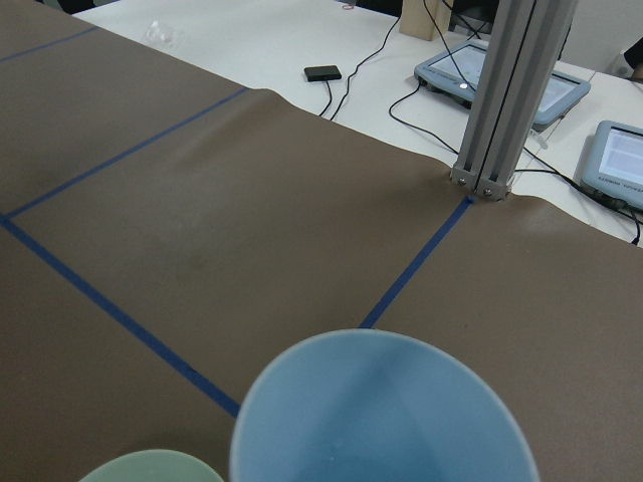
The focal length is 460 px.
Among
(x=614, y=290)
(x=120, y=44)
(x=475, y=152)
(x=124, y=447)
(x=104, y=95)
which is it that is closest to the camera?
(x=124, y=447)

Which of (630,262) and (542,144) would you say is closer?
(630,262)

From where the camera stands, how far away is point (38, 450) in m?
0.345

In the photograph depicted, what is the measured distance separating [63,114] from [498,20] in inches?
24.10

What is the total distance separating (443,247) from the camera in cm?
50.1

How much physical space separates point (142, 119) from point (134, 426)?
18.65 inches

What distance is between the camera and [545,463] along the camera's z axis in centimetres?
34.2

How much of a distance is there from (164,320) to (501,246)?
14.01 inches

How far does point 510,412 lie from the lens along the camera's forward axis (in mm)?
371

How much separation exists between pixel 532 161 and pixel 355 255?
0.452m

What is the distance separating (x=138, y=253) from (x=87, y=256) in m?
0.052

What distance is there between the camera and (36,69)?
80.5 centimetres

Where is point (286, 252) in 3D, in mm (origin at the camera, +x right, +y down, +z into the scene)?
(-37, 14, 495)

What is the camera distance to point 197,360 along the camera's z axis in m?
0.401

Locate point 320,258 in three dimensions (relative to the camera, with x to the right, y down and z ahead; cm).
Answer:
(-0.1, 2.0, 48.9)

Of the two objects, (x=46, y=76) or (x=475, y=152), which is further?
(x=46, y=76)

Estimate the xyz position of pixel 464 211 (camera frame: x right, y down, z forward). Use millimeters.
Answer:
(168, -33, 544)

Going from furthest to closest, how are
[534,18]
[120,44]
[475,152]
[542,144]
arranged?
[120,44] → [542,144] → [475,152] → [534,18]

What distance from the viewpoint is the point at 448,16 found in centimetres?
105.1

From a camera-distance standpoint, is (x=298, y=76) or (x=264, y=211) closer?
(x=264, y=211)

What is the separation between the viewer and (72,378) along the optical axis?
0.388 m

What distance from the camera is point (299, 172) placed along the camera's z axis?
23.55 inches

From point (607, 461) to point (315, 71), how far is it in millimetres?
812
